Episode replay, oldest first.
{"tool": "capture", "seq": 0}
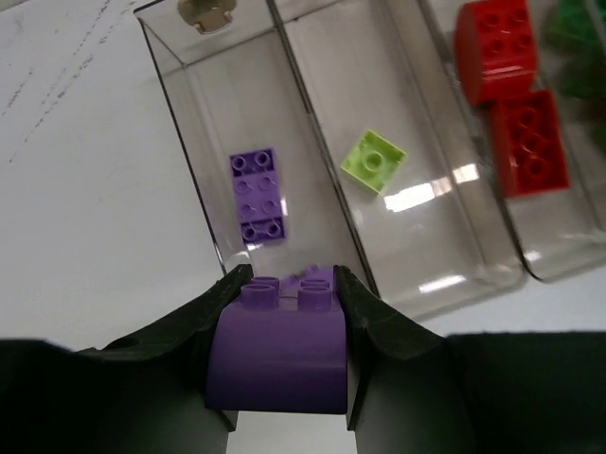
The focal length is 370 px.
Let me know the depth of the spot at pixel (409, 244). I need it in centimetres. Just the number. 25.9
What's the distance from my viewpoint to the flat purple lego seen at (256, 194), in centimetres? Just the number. 24.8
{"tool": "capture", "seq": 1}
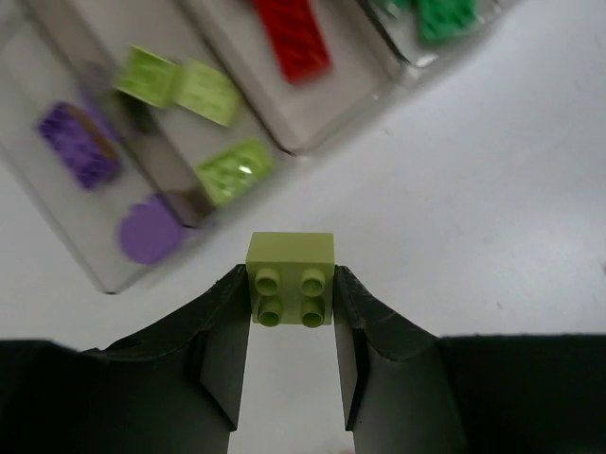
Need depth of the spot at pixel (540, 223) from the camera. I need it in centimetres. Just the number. 24.8
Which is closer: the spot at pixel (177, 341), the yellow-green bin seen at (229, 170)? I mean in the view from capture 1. spot at pixel (177, 341)
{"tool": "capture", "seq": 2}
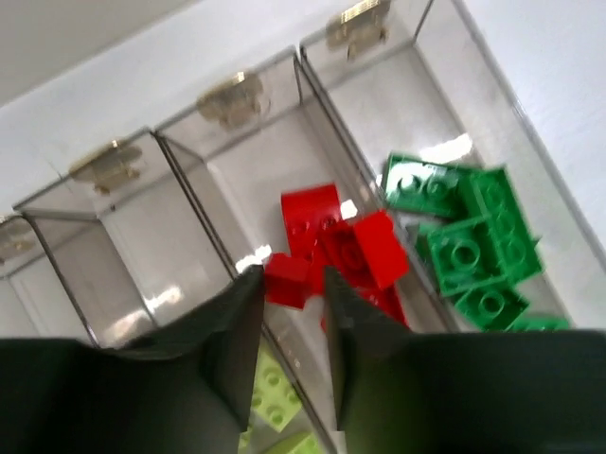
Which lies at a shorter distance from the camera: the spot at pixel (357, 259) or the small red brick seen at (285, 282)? small red brick seen at (285, 282)
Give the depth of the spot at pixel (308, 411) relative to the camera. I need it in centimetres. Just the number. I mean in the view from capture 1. 30.6
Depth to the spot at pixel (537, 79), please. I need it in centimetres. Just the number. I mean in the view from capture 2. 23.1
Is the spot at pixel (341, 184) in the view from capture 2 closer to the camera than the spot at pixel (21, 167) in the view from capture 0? Yes
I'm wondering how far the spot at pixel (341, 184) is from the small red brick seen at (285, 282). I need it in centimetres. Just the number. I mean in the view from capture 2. 10.2
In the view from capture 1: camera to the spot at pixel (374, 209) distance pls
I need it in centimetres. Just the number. 26.6
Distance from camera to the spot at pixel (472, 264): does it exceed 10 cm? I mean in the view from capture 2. Yes
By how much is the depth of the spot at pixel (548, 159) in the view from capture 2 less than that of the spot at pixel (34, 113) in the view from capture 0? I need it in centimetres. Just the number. 6.2
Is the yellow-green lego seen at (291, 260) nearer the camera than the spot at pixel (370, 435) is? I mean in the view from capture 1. No
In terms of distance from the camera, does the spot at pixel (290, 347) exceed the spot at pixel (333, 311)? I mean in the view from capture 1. Yes
